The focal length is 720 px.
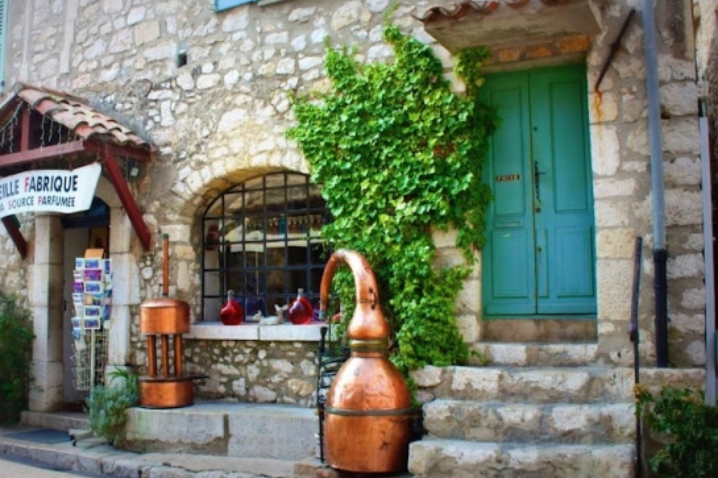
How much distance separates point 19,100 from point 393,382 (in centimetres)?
487

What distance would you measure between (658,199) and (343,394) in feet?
8.26

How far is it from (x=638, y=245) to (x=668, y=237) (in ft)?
1.11

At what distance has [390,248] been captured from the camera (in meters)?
5.71

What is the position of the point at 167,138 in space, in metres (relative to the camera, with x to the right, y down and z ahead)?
(-1.95, -1.02, 7.18)

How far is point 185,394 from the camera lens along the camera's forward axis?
6.53 meters

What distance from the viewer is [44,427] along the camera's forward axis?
7.52 meters

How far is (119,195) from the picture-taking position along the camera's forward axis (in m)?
6.93

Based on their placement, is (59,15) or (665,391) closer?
(665,391)

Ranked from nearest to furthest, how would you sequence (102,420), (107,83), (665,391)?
(665,391) < (102,420) < (107,83)

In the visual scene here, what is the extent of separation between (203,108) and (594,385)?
14.4 feet

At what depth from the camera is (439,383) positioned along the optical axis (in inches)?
205

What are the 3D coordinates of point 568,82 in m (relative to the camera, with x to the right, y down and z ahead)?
(1.63, -1.23, 5.69)

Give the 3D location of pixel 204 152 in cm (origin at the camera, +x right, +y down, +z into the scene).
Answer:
(-151, -85, 692)

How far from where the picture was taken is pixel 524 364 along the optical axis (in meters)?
5.31

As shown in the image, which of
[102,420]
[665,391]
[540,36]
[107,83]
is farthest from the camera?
[107,83]

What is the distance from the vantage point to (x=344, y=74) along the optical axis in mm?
6142

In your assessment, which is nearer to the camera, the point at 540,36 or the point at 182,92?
the point at 540,36

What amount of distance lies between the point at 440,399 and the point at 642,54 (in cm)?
286

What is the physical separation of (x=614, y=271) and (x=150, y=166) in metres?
4.56

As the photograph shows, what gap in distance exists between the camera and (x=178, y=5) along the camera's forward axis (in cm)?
726

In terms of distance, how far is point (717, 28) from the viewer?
46.0 ft

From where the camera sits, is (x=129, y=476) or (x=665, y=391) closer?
(x=665, y=391)
